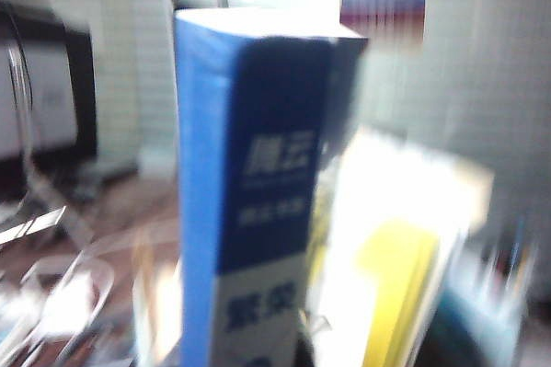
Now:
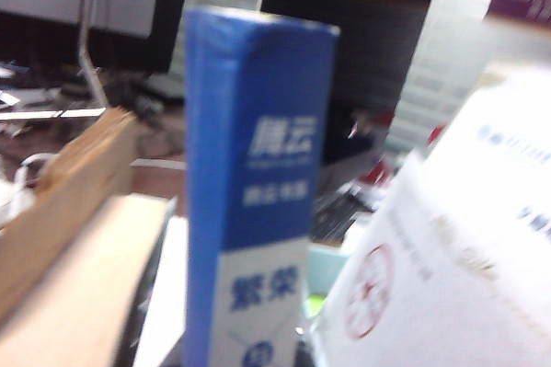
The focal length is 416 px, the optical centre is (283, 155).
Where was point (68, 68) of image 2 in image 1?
[19, 189]
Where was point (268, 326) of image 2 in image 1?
moved
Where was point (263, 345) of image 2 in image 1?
moved
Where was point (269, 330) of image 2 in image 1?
moved
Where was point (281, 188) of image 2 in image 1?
moved
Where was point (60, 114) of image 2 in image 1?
[23, 229]
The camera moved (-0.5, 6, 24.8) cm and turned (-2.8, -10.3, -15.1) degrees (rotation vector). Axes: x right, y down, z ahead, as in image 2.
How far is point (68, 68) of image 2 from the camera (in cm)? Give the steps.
Match in image 1: (19, 189)
Lens distortion: small
Corrected for the turn = (19, 189) rotated by (2.8, 10.3, 15.1) degrees = (116, 112)
Disparity in x = 116 − 68 = 48 px
Pixels from centre = 116 − 283 = -167 px
Depth = (focal length × move right − pixels from centre × move ahead) ÷ disparity = (416 × (-0.5) − (-167) × 24.8) ÷ 48 = (-208 − (-4141.6)) ÷ 48 = 3933.6 ÷ 48 = 82.0 cm
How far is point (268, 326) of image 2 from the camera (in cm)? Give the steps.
Match in image 1: it moved, so can't triangulate
Depth by eye ≈ 7.0 cm
